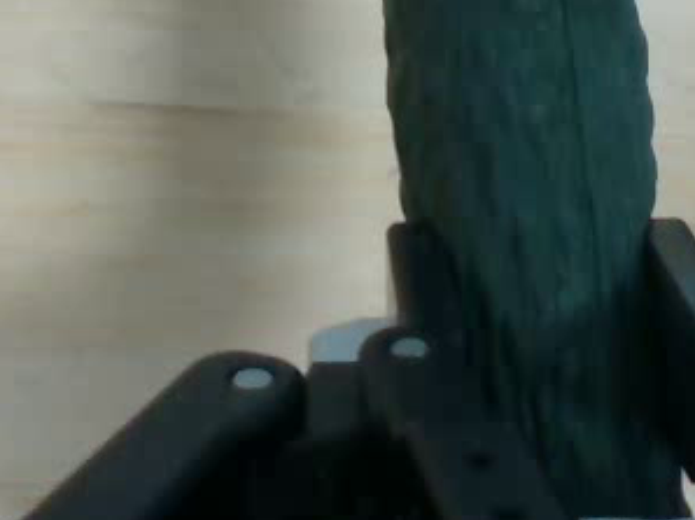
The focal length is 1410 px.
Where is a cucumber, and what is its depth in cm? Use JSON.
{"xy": [523, 113], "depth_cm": 18.7}
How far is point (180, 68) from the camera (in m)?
0.284
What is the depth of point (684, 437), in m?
0.170
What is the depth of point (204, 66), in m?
0.285
